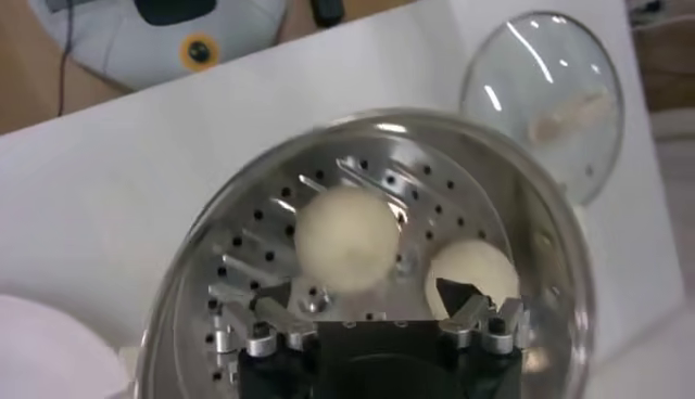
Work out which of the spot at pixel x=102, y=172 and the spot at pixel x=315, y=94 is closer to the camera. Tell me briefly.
It's the spot at pixel x=102, y=172.
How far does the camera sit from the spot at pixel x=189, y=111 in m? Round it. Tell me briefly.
0.37 m or so.
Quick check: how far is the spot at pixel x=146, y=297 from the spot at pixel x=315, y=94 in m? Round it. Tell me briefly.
About 0.28 m, straight-line.
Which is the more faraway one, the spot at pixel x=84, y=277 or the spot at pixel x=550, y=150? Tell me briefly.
That's the spot at pixel x=550, y=150.
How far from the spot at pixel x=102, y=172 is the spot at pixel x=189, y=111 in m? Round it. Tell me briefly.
I get 0.10 m.
